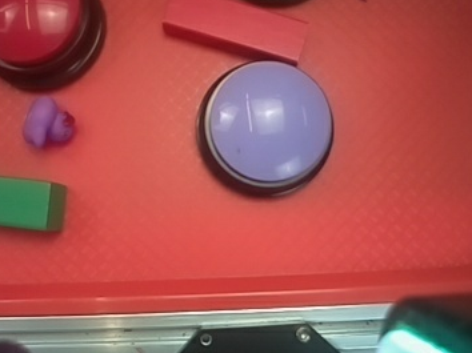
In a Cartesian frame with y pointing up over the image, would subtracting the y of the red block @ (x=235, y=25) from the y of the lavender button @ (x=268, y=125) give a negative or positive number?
Negative
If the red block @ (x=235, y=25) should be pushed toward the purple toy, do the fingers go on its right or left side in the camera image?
Right
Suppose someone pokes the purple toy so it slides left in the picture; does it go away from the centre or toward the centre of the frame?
Away from the centre
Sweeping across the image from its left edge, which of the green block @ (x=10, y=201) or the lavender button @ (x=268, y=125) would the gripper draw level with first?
The green block
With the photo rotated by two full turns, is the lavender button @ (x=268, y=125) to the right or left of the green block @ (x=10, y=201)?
Right
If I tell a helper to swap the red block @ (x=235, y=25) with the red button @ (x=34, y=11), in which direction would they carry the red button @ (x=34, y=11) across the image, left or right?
Right
